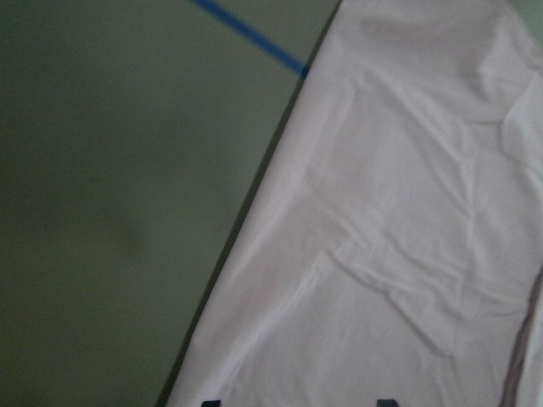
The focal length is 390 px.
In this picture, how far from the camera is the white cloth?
13 in
